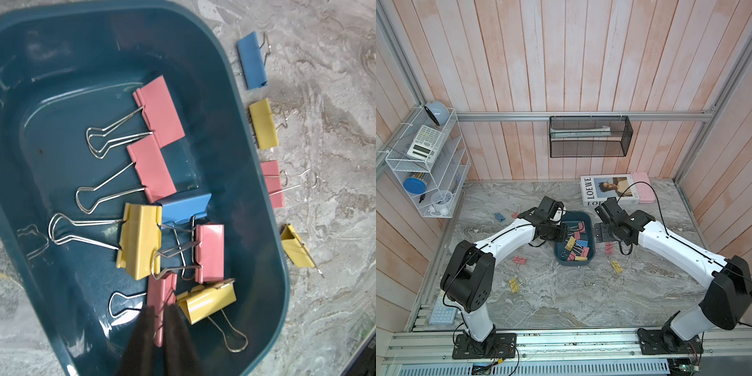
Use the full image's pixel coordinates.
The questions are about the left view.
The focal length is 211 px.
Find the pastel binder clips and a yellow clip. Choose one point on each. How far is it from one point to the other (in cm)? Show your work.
Pastel binder clips: pixel (139, 240), depth ≈ 15.2 cm
Yellow clip: pixel (208, 301), depth ≈ 18.5 cm
Difference in the image plane ≈ 8.1 cm
Depth difference = 18.5 - 15.2 = 3.3 cm
Straight-line distance = √(difference in the image plane² + depth difference²) = √(8.1² + 3.3²) = 8.7 cm
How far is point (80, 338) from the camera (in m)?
0.140
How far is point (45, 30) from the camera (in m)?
0.107
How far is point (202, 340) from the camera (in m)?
0.190
